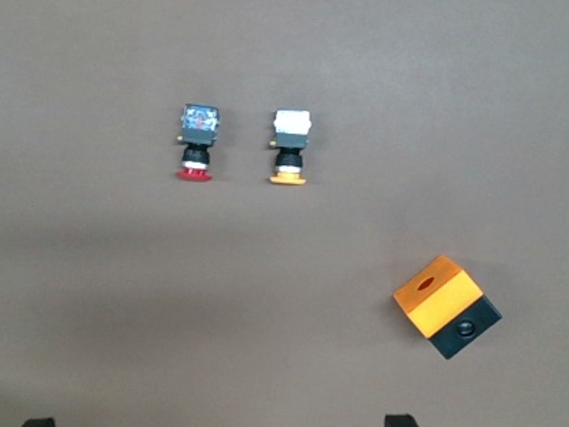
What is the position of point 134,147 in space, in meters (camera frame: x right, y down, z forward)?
(-0.165, -0.073, 0.606)

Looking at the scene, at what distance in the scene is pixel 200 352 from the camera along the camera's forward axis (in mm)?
641

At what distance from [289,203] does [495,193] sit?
0.224 m

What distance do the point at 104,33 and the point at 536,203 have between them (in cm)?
50.3

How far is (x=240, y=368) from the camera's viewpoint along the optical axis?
25.38 inches

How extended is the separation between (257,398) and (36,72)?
446 millimetres

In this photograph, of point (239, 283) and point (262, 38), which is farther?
point (239, 283)

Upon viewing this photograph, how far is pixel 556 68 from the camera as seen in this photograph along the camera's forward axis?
1.964ft

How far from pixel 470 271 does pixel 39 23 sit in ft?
1.783

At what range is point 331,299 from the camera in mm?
633

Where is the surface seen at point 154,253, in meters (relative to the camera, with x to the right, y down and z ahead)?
(-0.147, 0.046, 0.623)

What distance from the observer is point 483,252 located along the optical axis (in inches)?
24.68

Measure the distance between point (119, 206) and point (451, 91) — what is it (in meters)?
0.382

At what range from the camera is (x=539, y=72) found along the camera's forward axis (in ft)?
1.965

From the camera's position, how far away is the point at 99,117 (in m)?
0.601

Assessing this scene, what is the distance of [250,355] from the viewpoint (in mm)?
643

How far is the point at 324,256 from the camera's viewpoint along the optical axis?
0.626m

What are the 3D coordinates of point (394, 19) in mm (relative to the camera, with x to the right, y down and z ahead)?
(114, -203, 589)

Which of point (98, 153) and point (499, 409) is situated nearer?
point (98, 153)

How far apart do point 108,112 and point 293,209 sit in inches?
9.00

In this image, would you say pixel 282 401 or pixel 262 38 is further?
pixel 282 401
